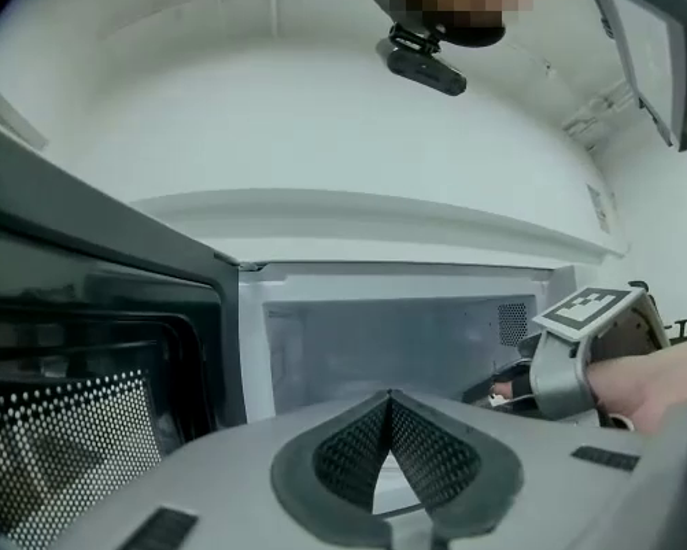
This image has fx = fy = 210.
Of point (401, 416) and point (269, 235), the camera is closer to point (401, 416).
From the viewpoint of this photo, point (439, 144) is 38.0 in away.
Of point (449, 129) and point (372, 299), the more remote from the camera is point (449, 129).
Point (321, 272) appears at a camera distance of 6.2 in.
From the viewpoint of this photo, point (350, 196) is 35.1 in away.
